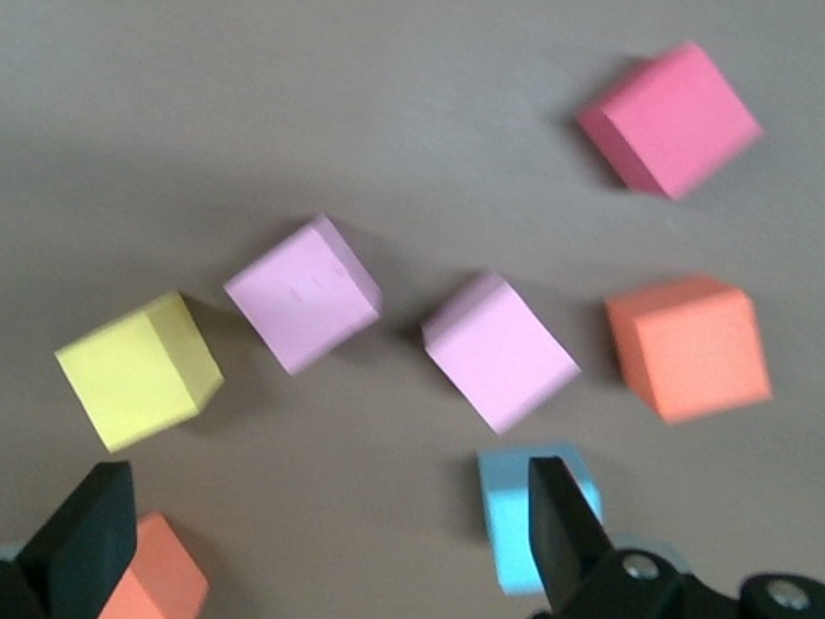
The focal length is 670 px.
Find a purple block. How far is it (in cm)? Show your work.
Position in the image: (486, 337)
Edge pixels: (456, 386), (537, 317)
Size in pixels = √((537 − 456)² + (386 − 317)²) = 106 px
Physical size ≈ 5.8 cm
Depth = focal length × physical size / size in pixels = 670 × 5.8 / 106 = 36.7 cm
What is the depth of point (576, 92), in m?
0.411
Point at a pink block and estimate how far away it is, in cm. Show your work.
Position in the image: (671, 123)
Edge pixels: (614, 167), (727, 82)
Size in pixels = √((727 − 614)² + (167 − 82)²) = 141 px
Physical size ≈ 7.4 cm
Depth = focal length × physical size / size in pixels = 670 × 7.4 / 141 = 35.2 cm
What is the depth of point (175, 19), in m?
0.411
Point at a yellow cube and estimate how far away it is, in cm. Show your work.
Position in the image: (142, 375)
Edge pixels: (84, 404), (203, 343)
Size in pixels = √((203 − 84)² + (404 − 343)²) = 134 px
Physical size ≈ 7.5 cm
Depth = focal length × physical size / size in pixels = 670 × 7.5 / 134 = 37.5 cm
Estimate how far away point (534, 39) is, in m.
0.407
